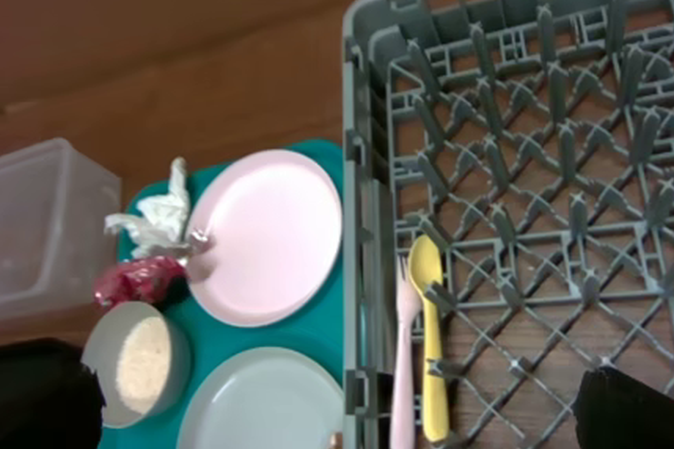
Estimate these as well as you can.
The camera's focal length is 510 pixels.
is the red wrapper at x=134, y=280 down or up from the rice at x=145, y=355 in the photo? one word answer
up

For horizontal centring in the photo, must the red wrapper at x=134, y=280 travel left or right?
right

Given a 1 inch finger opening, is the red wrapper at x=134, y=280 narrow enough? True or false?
False.

